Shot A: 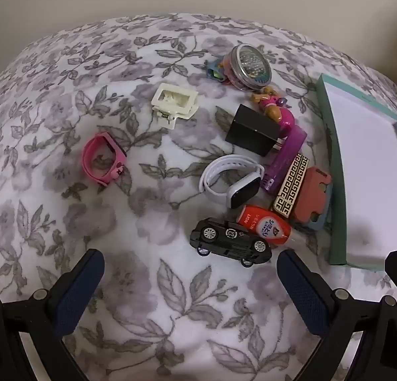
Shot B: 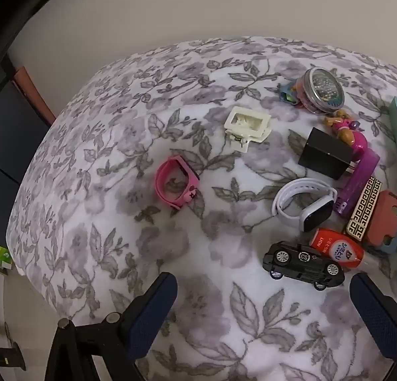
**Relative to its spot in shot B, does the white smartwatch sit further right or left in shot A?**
left

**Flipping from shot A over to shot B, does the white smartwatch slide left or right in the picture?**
right

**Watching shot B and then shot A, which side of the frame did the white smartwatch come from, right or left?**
right

